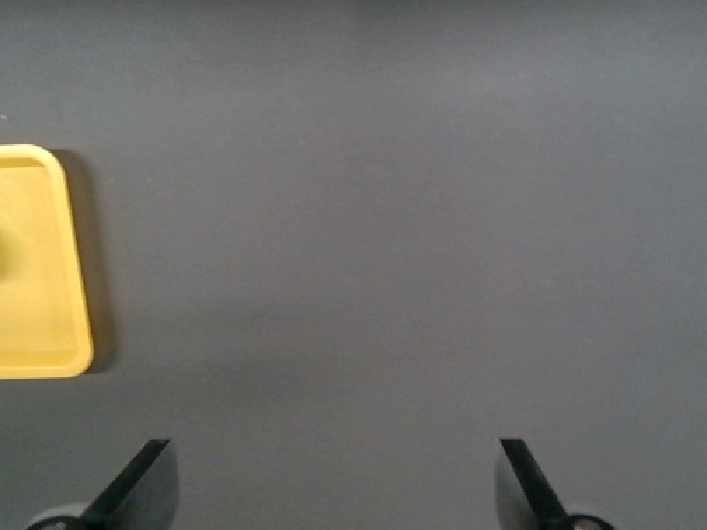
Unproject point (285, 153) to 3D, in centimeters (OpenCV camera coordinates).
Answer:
(-7.3, -12.0, 58.6)

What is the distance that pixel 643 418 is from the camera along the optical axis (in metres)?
0.62

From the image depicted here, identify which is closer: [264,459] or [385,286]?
[385,286]

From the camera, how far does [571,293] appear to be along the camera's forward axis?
0.60m

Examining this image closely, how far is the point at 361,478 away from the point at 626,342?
0.35 metres

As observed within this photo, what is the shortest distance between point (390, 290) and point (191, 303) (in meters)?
0.23

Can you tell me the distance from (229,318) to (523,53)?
0.43 m

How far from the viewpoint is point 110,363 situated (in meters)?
0.65

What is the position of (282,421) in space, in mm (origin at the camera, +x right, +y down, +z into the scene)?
(-85, 188, 652)

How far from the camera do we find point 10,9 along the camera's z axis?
1.876 ft

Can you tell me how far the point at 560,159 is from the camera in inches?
22.44

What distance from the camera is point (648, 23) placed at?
53.8cm

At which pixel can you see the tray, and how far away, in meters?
(23,323), 0.644 meters

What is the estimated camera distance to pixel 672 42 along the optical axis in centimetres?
54.0

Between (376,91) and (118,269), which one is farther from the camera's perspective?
(118,269)

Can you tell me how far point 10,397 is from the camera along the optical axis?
667mm

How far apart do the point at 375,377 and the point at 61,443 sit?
40.3 cm
